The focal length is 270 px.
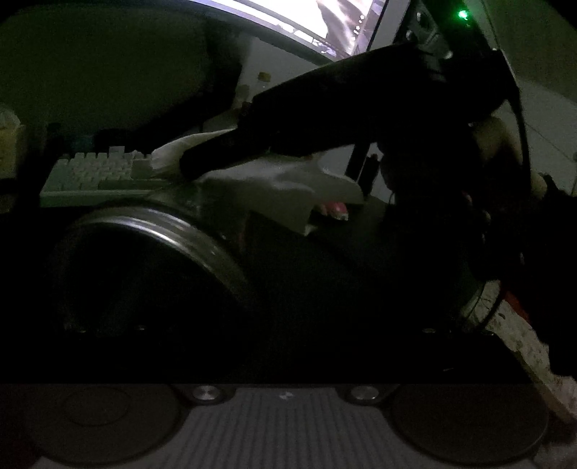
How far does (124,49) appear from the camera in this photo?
10.24 inches

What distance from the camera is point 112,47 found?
0.809 ft

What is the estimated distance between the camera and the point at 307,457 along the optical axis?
4.1cm

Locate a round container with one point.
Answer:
[230,266]

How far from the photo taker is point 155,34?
0.914ft

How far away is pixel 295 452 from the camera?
0.04 metres
